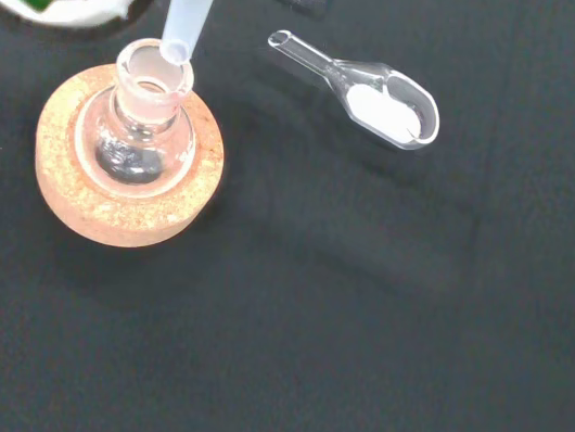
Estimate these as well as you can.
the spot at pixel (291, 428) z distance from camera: 0.310 metres
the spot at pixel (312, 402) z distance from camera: 0.318 metres
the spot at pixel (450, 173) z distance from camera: 0.389 metres
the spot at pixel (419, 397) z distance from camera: 0.339 metres
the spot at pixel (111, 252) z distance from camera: 0.305 metres
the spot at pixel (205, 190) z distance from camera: 0.299 metres
